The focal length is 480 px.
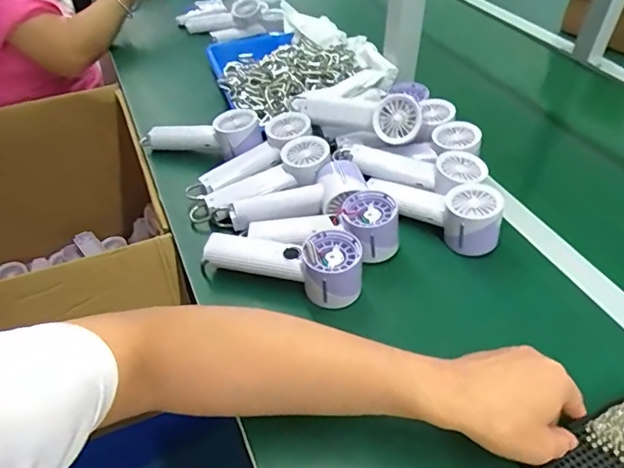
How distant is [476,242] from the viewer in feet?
1.853

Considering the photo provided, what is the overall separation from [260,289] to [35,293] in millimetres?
287

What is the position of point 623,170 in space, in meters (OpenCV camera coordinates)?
(0.660, -0.134, 1.019)

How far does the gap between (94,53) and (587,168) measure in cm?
104.1

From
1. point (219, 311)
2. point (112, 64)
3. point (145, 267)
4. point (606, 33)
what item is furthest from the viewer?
point (112, 64)

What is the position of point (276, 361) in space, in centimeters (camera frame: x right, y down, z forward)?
(-2.7, 9.8, 36.8)

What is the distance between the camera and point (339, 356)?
1.191 feet

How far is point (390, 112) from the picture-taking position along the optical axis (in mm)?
641

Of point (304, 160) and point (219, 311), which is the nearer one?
point (219, 311)

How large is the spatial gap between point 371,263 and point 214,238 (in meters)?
0.187

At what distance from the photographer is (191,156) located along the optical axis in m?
0.727

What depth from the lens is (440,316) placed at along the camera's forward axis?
58.1 cm

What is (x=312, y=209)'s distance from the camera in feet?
1.927

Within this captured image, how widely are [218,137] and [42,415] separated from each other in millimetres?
476

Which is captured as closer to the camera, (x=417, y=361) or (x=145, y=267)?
(x=417, y=361)

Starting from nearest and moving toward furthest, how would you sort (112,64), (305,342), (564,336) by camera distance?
(305,342), (564,336), (112,64)

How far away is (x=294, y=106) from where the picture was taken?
0.706 metres

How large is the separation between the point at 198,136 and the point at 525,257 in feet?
1.539

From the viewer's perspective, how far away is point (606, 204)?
105.9 centimetres

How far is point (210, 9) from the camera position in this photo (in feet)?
3.553

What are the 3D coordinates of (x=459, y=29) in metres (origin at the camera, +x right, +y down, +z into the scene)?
(0.299, -0.413, 0.974)

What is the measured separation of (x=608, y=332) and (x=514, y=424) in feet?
0.740

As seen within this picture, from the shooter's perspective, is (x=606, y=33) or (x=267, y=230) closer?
(x=267, y=230)
